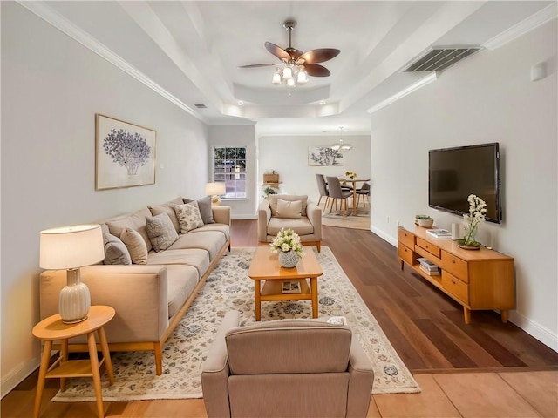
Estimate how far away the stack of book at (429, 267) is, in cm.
336.0
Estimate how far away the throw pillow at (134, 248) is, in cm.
274.8
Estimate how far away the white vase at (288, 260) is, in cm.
288.3
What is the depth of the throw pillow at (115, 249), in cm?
234.6
